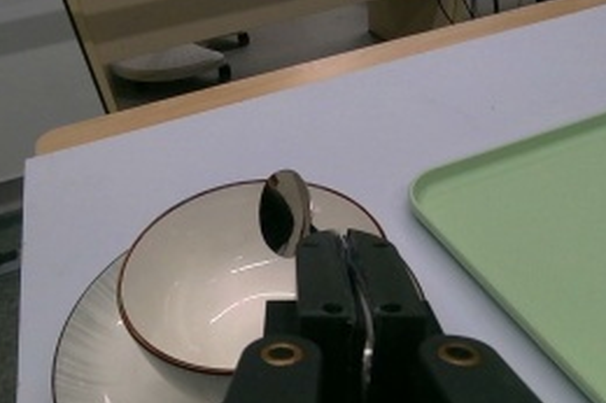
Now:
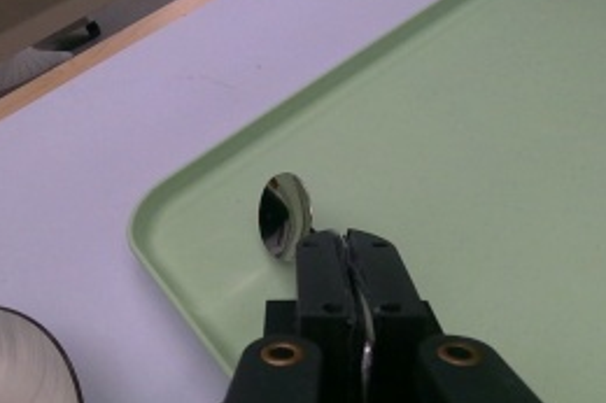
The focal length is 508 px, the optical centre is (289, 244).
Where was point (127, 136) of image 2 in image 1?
[384, 132]
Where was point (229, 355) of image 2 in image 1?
[493, 291]
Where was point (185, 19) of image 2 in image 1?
[422, 59]
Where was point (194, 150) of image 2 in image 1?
[444, 155]
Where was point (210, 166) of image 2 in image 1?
[465, 169]
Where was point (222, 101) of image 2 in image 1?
[464, 127]
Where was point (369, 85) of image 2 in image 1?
[592, 145]
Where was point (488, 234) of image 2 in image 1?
out of view
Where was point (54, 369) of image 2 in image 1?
hidden
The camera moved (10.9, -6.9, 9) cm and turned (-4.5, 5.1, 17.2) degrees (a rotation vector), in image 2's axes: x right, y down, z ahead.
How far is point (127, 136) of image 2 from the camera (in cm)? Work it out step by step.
Match in image 1: (384, 132)
Lens distortion: small
Corrected for the turn = (384, 132) rotated by (4.5, -5.1, -17.2) degrees = (296, 74)
Parallax in x = 296 - 127 = 169 px
Pixels from centre = 296 - 289 = 7 px
Depth = (focal length * move right - pixels from centre * move ahead) / parallax = (508 * 10.9 - 7 * 9) / 169 = (5537.2 - 63) / 169 = 5474.2 / 169 = 32.4 cm
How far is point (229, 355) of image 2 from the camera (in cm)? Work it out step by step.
Match in image 1: (493, 291)
Lens distortion: small
Corrected for the turn = (493, 291) rotated by (4.5, -5.1, -17.2) degrees = (442, 197)
Parallax in x = 442 - 229 = 213 px
Pixels from centre = 442 - 289 = 153 px
Depth = (focal length * move right - pixels from centre * move ahead) / parallax = (508 * 10.9 - 153 * 9) / 213 = (5537.2 - 1377) / 213 = 4160.2 / 213 = 19.5 cm
